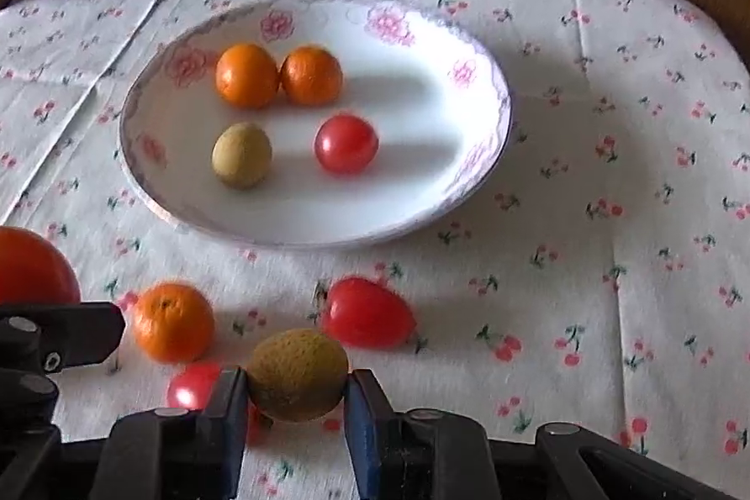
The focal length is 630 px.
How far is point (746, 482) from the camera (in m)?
0.179
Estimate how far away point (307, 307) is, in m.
0.256
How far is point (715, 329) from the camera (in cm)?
22.0
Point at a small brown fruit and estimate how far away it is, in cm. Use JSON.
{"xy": [294, 375], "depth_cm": 13.8}
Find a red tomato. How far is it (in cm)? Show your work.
Location: (364, 314)
Endpoints: (323, 305), (416, 327)
Size in pixels = √((416 - 323)² + (327 - 305)²) = 96 px
Actual size ≈ 3.6 cm
Distance = focal length × actual size / size in pixels = 630 × 3.6 / 96 = 23.6 cm
